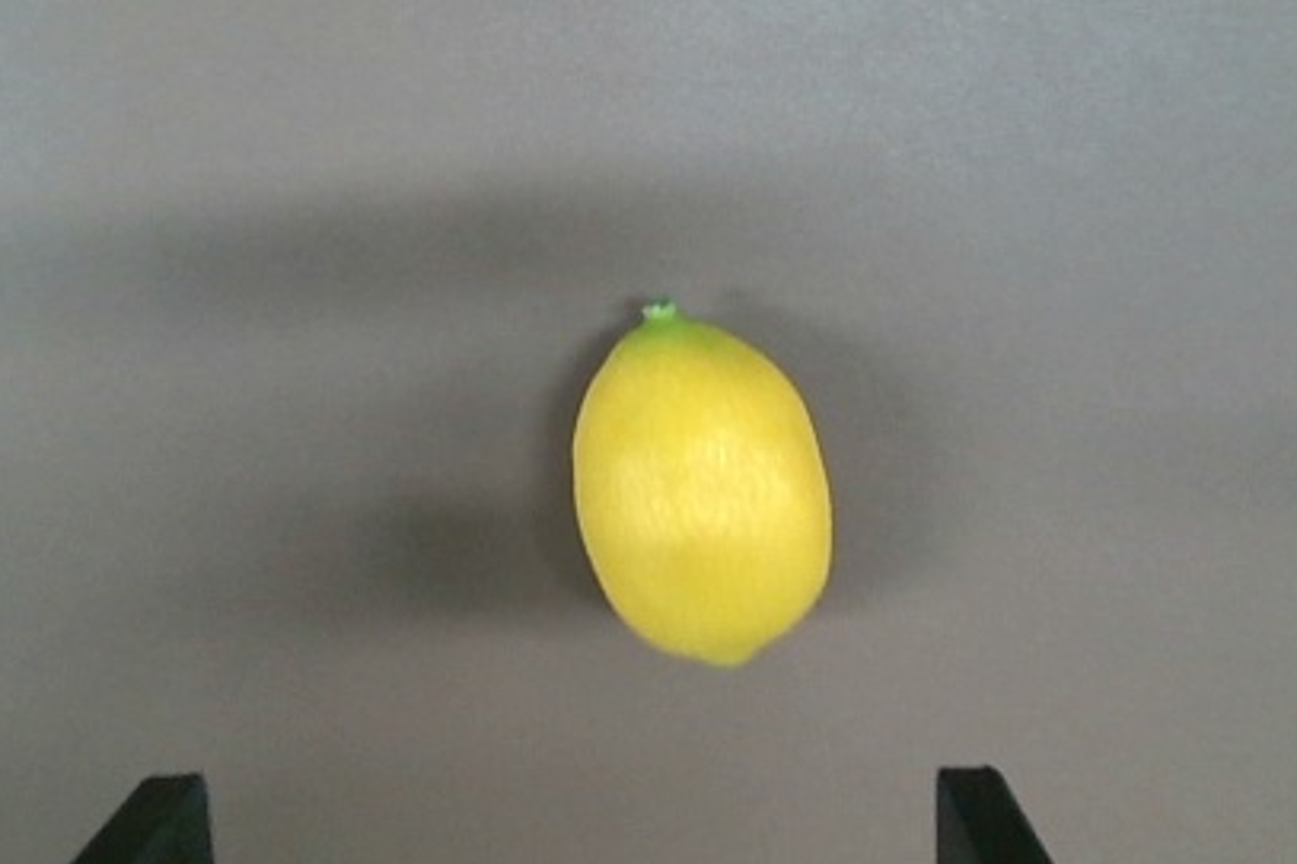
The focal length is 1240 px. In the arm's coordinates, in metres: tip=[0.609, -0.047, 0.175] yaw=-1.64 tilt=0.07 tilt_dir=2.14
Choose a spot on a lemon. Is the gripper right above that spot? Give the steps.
Lemon: pixel (702, 505)
Spot straight below the gripper: (633, 528)
Offset right in the image ≈ 0.016 m
Offset up in the image ≈ 0.005 m
Image right, in the arm's axes = (cos(yaw), sin(yaw)) = (cos(-1.64), sin(-1.64)) = (-0.069, -0.998)
Image up, in the arm's axes = (-sin(yaw), cos(yaw)) = (0.998, -0.069)
Move = offset right × image right + offset up × image up = 0.016 × (-0.069, -0.998) + 0.005 × (0.998, -0.069) = (0.004, -0.016) m
Target = tip + move = (0.609, -0.047) + (0.004, -0.016) = (0.613, -0.063) m
Distance to move = √(0.004² + (-0.016)²) = 0.016 m
Lined up (within 0.02 m)? 0.016 < 0.02, so yes
